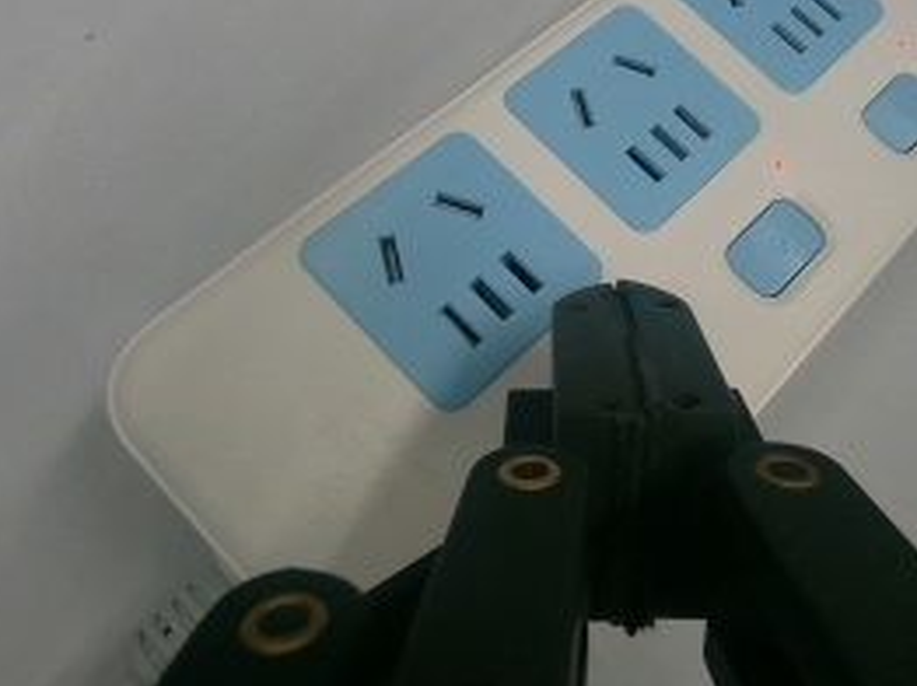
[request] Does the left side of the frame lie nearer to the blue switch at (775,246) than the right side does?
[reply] no
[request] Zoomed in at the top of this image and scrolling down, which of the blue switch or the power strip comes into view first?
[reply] the power strip
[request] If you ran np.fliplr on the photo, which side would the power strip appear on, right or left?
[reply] left
